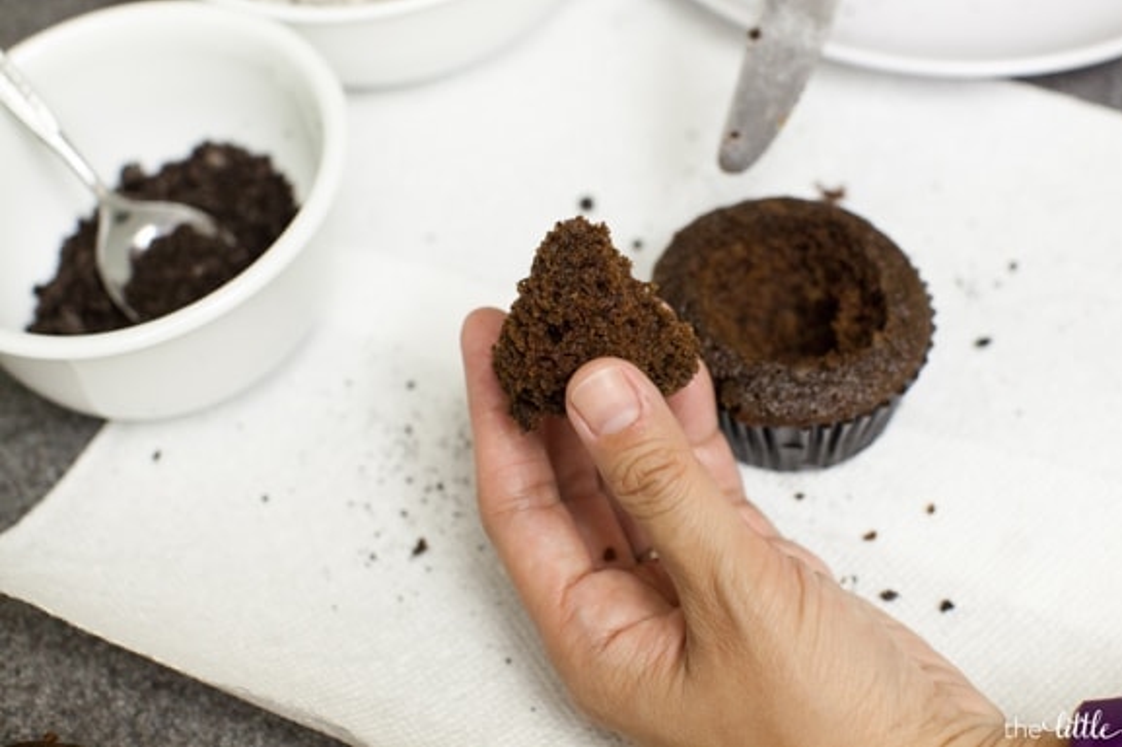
**How far would I have to move to get from the chocolate crumbs in bowl at (175, 251) to the cupcake paper liner at (804, 440) in a straight line?**
Around 17.3 cm

**How far is pixel (817, 142) from where the picture was taken?**
Around 56.8 cm

**Estimate how far from the lens the chocolate crumbs in bowl at (175, 251) is.**
Around 51.1 cm

**What's the as-the-crow-flies distance from pixel (273, 174) to pixel (1105, 275)?**
Around 23.3 cm

